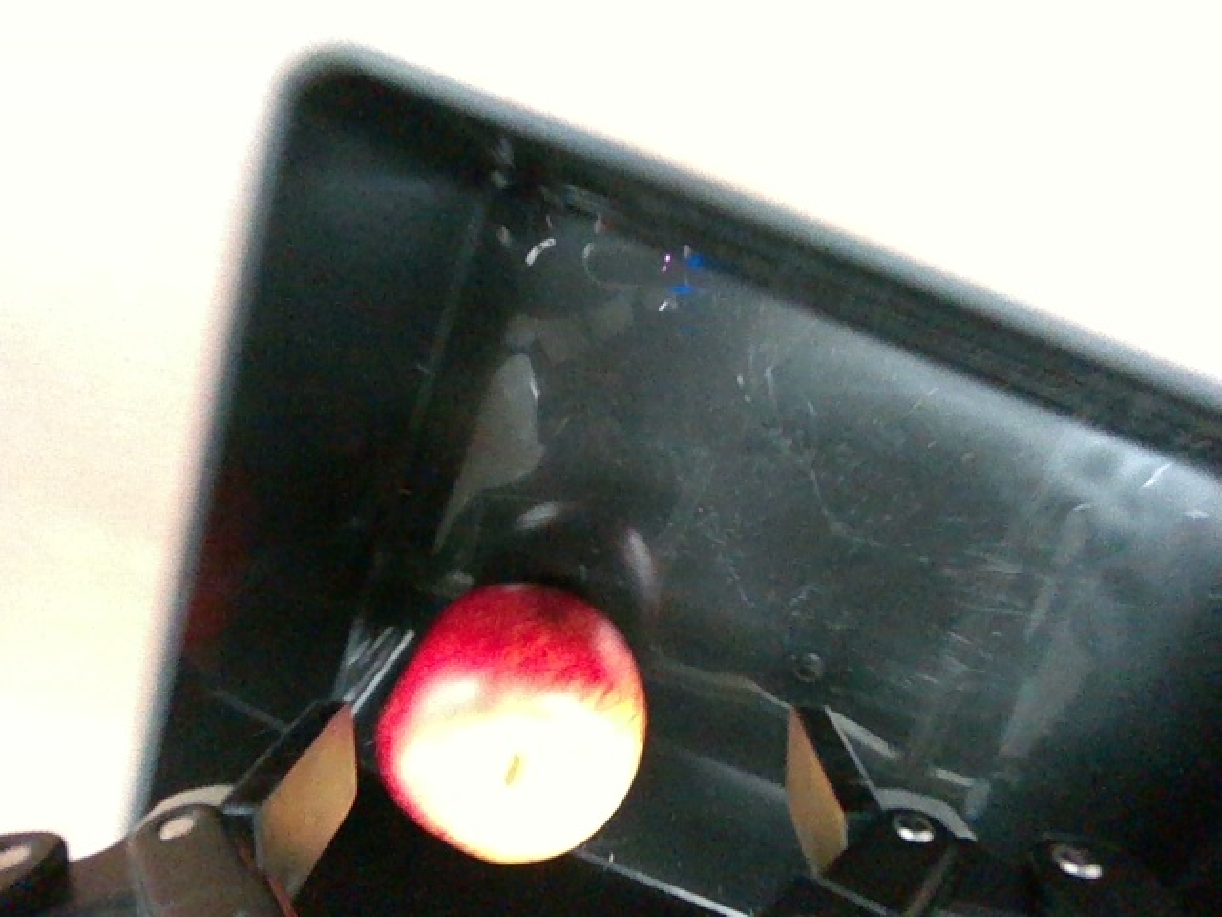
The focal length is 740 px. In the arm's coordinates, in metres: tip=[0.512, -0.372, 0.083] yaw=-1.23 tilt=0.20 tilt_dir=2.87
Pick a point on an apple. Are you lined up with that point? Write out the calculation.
Apple: pixel (510, 726)
Spot straight below the gripper: (595, 660)
Offset right in the image ≈ -0.019 m
Offset up in the image ≈ -0.009 m
Image right, in the arm's axes = (cos(yaw), sin(yaw)) = (cos(-1.23), sin(-1.23)) = (0.334, -0.942)
Image up, in the arm's axes = (-sin(yaw), cos(yaw)) = (0.942, 0.334)
Move = offset right * image right + offset up * image up = -0.019 * (0.334, -0.942) + (-0.009) * (0.942, 0.334) = (-0.015, 0.015) m
Goal = tip + move = (0.512, -0.372) + (-0.015, 0.015) = (0.497, -0.357) m
Distance to move = sqrt((-0.015)^2 + 0.015^2) = 0.021 m
Lined up (within 0.02 m)? 0.021 >= 0.02, so no
